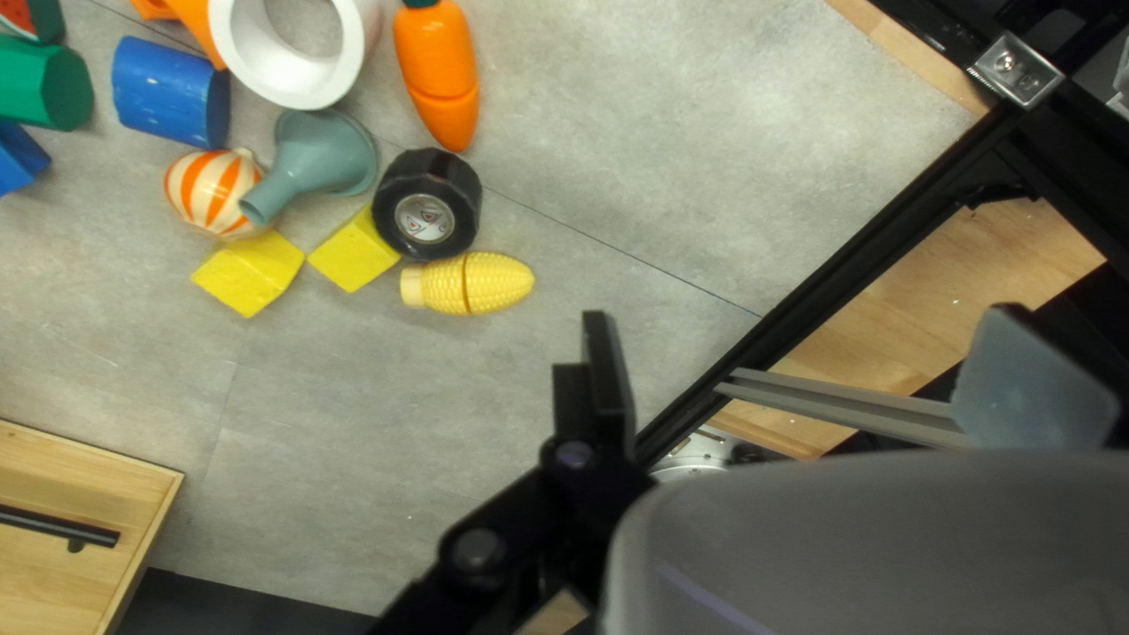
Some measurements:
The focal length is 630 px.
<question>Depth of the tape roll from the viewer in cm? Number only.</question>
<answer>33.2</answer>
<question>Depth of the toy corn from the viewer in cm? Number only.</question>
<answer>36.7</answer>
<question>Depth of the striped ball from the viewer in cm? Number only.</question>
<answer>31.4</answer>
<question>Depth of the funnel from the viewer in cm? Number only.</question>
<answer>32.3</answer>
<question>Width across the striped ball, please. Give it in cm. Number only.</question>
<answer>3.7</answer>
